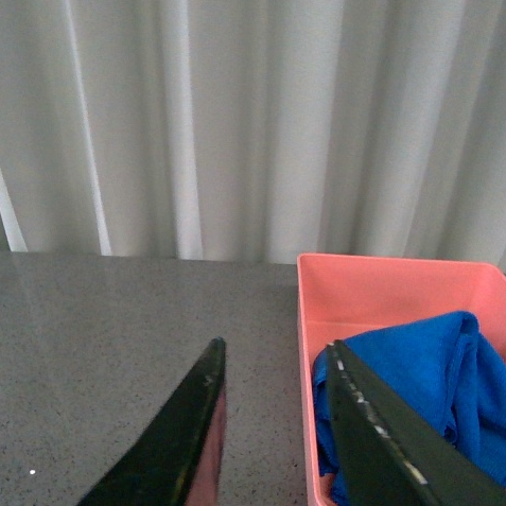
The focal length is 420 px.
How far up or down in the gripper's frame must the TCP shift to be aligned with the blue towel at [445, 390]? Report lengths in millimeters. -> Down 221 millimeters.
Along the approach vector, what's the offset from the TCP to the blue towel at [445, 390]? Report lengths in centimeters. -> Around 18.9 centimeters.
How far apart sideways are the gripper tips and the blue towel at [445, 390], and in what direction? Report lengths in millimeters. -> Right 181 millimeters.
